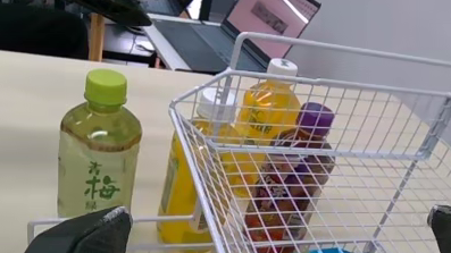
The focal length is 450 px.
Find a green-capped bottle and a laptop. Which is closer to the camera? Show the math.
Green-capped bottle: at (100, 131), depth: about 32.0 cm
Laptop: at (268, 7), depth: about 120.7 cm
Depths: 32.0 < 120.7
Answer: green-capped bottle
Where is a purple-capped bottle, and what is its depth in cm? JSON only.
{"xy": [286, 191], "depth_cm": 35.2}
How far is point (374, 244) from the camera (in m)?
0.41
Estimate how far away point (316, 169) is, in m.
0.37
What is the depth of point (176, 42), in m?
1.15
